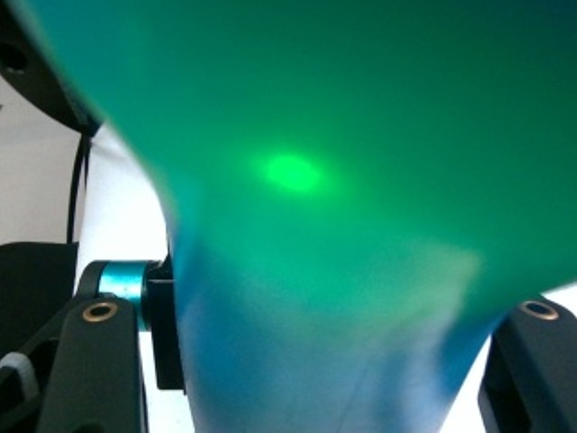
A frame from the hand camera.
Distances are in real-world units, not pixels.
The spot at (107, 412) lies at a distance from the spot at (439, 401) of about 60 mm.
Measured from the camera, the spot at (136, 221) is 235 mm away.
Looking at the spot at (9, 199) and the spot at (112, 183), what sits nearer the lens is the spot at (112, 183).
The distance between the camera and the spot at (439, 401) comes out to 76 mm.
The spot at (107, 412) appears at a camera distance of 47 mm.
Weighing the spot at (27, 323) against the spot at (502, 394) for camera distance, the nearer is the spot at (502, 394).
